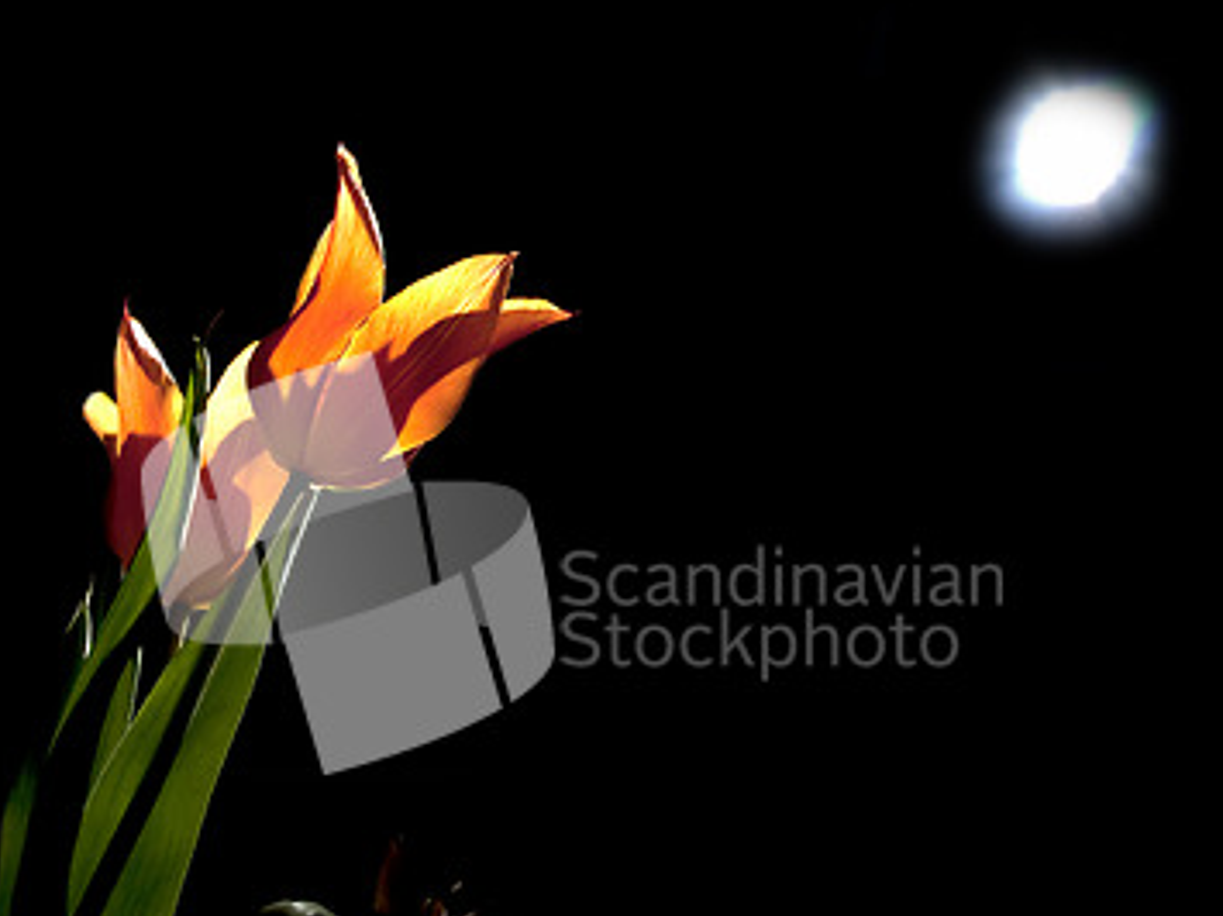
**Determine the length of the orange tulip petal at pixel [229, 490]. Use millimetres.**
68 millimetres

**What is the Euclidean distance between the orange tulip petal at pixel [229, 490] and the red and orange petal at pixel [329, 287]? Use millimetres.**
61 millimetres

